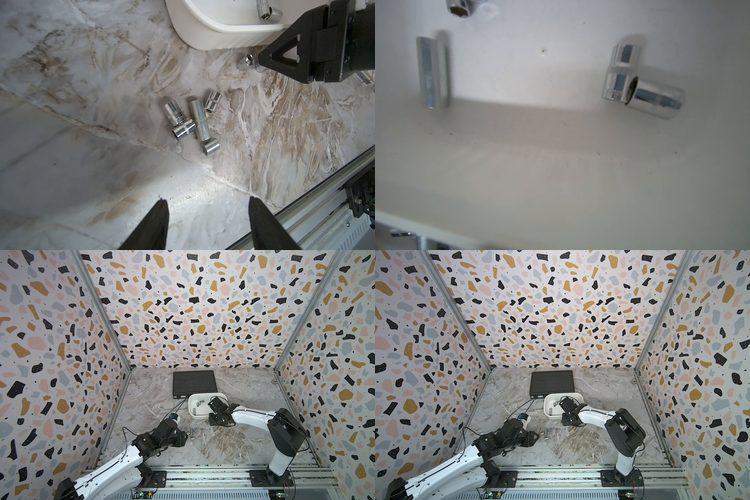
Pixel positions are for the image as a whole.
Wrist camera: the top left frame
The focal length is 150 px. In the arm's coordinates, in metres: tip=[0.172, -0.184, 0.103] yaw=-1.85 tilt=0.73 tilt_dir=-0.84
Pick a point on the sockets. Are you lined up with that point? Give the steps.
Sockets: at (197, 123)
Where the gripper would land, going straight down: (175, 177)
Error right in the image: about 0.022 m
Error up in the image: about 0.058 m
Image right, in the arm's axes = (cos(yaw), sin(yaw)) = (cos(-1.85), sin(-1.85)) = (-0.276, -0.961)
Image up, in the arm's axes = (-sin(yaw), cos(yaw)) = (0.961, -0.276)
Move = error right * image right + error up * image up = 0.022 * (-0.276, -0.961) + 0.058 * (0.961, -0.276) = (0.050, -0.037) m
Target = tip + move = (0.172, -0.184) + (0.050, -0.037) = (0.222, -0.221) m
Length of the move = sqrt(0.050^2 + (-0.037)^2) = 0.062 m
Lined up (within 0.02 m)? 0.062 >= 0.02, so no
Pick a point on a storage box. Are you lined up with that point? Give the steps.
Storage box: at (197, 27)
Where the gripper would land, going straight down: (175, 177)
Error right in the image: about 0.006 m
Error up in the image: about 0.143 m
Image right, in the arm's axes = (cos(yaw), sin(yaw)) = (cos(-1.85), sin(-1.85)) = (-0.276, -0.961)
Image up, in the arm's axes = (-sin(yaw), cos(yaw)) = (0.961, -0.276)
Move = error right * image right + error up * image up = 0.006 * (-0.276, -0.961) + 0.143 * (0.961, -0.276) = (0.136, -0.045) m
Target = tip + move = (0.172, -0.184) + (0.136, -0.045) = (0.308, -0.229) m
Length of the move = sqrt(0.136^2 + (-0.045)^2) = 0.143 m
Lined up (within 0.02 m)? 0.143 >= 0.02, so no
